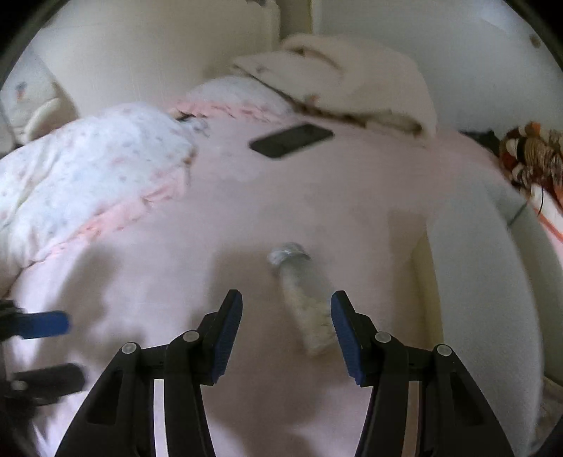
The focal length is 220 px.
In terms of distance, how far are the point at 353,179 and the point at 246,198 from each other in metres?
0.149

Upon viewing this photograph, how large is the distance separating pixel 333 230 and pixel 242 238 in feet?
0.303

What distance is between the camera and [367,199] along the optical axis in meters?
0.253

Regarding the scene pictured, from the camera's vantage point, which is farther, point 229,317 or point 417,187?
point 417,187

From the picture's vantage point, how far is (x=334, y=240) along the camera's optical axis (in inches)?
8.19

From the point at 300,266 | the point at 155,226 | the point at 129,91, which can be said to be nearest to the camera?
the point at 300,266

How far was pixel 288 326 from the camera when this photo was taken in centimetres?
15.2

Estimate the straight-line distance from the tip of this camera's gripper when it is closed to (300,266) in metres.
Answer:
0.052

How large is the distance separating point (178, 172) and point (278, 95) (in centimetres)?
37.2

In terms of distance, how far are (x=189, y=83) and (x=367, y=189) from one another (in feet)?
2.327

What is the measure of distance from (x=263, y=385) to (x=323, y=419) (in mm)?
48

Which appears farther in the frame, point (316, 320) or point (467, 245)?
point (316, 320)

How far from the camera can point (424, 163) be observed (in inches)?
13.21

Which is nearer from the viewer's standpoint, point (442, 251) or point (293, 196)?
point (442, 251)

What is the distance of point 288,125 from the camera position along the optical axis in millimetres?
444

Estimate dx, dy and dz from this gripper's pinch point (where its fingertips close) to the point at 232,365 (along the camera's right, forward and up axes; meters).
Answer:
(-0.038, 0.001, -0.054)

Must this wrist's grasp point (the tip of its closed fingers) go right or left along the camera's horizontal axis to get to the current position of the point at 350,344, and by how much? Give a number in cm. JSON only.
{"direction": "right", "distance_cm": 2.6}

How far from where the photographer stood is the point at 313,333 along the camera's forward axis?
0.462ft

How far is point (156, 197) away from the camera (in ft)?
0.871

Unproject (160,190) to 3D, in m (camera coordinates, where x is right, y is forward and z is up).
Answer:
(-0.177, 0.267, 0.068)

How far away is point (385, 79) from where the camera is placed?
401mm

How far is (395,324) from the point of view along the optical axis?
5.72 inches

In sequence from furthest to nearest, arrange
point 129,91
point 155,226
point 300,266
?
point 129,91 → point 155,226 → point 300,266

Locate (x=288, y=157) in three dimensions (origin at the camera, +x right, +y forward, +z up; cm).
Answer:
(0.7, 33.4, 13.0)

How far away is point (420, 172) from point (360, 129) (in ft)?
0.672

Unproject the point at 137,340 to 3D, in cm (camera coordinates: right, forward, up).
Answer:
(-12.4, 13.6, -8.7)

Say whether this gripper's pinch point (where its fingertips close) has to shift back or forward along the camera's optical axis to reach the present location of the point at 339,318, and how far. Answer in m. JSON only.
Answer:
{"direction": "back", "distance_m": 0.032}
